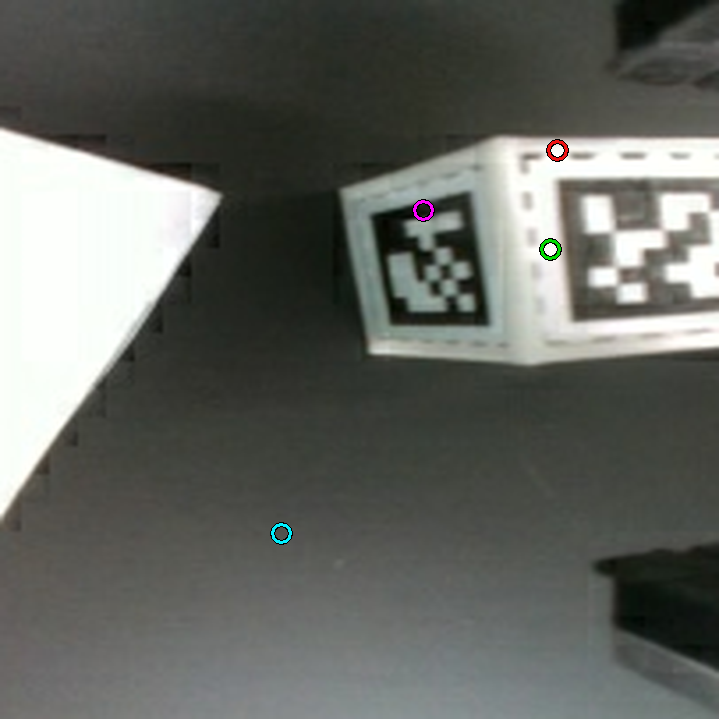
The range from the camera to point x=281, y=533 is 104 mm.
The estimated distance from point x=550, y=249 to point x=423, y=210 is 16 mm.
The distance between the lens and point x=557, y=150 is 76 mm.
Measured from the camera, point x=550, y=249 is 78 mm away.
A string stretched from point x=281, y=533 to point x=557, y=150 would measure 71 mm.
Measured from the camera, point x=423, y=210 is 88 mm away.
